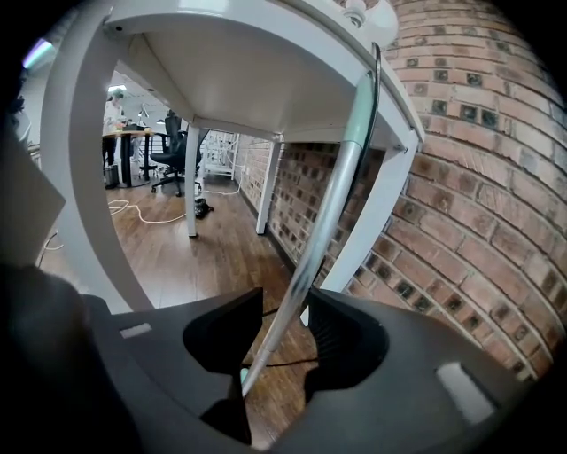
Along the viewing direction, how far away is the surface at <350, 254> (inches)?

Somewhere near 13.4 in.

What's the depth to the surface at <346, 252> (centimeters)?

34.6 cm or so.

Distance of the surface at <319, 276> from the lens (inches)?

The surface at <319, 276> sits about 22.3 in away.

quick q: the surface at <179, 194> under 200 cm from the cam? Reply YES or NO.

YES

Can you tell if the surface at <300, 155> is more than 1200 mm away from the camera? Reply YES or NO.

NO

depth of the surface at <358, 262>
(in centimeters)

Somewhere near 34.6 cm.

